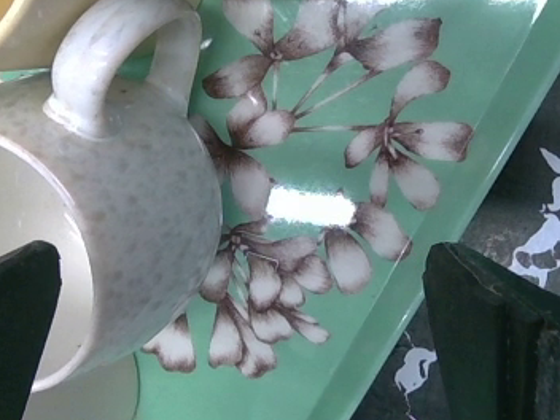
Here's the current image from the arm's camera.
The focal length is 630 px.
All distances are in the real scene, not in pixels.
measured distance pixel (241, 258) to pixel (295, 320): 1.3 inches
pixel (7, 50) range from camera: 5.8 inches
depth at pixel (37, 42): 6.0 inches
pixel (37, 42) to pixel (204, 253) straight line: 3.2 inches
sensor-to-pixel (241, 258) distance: 9.7 inches
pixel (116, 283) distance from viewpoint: 6.4 inches
